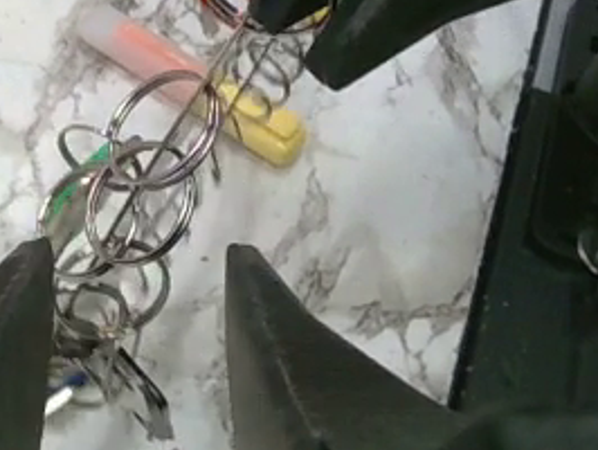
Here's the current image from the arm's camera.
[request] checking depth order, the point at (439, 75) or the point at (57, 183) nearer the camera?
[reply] point at (57, 183)
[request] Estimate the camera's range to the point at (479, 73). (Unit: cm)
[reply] 47.4
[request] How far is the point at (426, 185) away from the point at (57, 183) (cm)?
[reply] 16.8
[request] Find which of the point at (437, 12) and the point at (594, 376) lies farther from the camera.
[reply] point at (594, 376)
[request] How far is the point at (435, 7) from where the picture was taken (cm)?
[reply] 14.2
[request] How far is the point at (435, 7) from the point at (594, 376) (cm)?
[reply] 27.5
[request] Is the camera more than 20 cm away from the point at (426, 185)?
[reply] Yes
